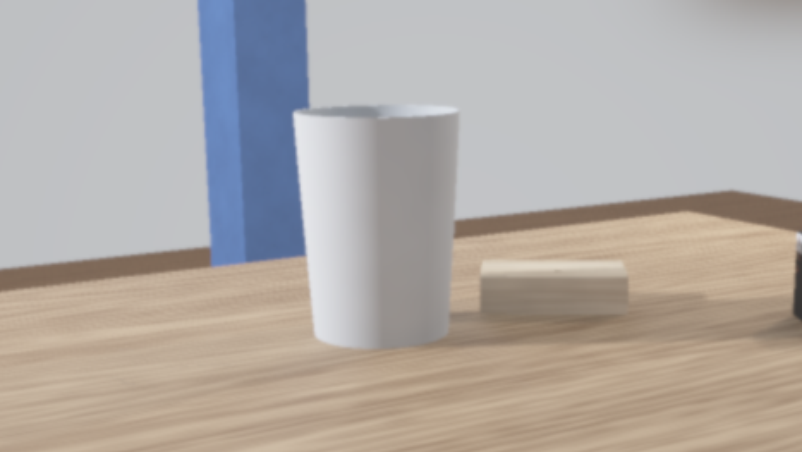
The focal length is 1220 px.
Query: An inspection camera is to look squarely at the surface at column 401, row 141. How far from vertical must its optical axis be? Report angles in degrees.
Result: 87°
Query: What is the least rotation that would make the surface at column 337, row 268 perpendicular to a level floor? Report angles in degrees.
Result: 4°
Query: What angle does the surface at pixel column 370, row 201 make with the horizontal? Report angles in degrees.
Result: 87°
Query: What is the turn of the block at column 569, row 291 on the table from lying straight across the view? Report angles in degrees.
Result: 6°
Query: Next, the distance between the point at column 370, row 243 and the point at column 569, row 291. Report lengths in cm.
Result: 12.6 cm
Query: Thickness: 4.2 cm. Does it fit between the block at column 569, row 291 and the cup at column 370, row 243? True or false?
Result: false
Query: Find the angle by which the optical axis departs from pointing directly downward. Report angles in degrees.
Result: 80°
